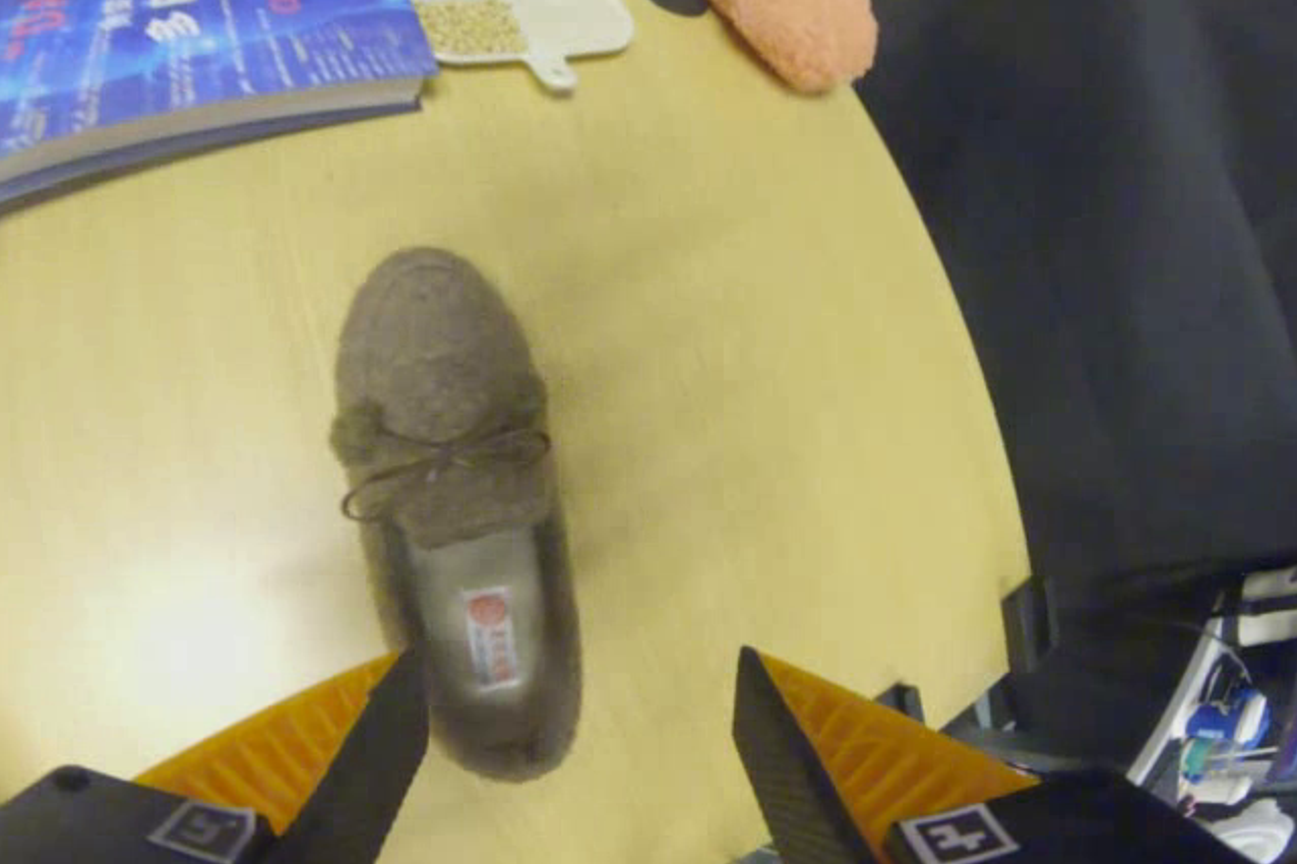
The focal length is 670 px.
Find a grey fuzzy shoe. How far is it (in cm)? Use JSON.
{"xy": [436, 383], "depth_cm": 22.8}
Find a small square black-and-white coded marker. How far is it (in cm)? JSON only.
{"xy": [210, 830], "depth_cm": 5.9}
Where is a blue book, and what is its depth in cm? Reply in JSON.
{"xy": [163, 53], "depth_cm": 21.8}
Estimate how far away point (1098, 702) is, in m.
0.987
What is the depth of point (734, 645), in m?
0.333
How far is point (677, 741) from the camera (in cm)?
30.9
